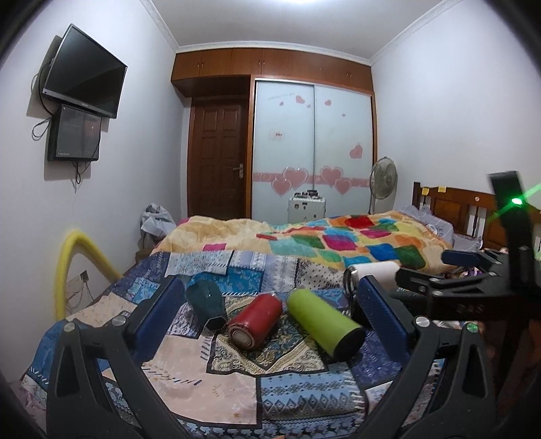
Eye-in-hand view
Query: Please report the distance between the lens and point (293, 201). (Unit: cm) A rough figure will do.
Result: 199 cm
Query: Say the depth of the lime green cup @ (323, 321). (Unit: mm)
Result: 291 mm
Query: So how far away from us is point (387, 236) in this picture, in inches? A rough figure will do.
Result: 39 in
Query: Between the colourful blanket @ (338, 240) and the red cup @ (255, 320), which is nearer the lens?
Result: the red cup
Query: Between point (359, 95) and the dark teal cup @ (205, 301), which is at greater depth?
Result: point (359, 95)
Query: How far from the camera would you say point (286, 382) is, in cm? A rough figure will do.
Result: 22 cm
